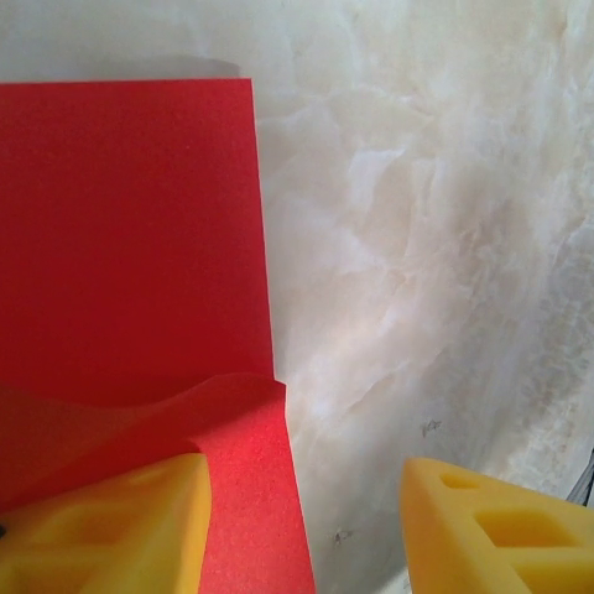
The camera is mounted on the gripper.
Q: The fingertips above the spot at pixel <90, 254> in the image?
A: No.
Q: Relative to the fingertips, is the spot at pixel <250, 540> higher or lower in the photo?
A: The spot at pixel <250, 540> is lower in the photo.
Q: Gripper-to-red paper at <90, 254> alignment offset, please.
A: About 1.2 inches left and 1.9 inches up.
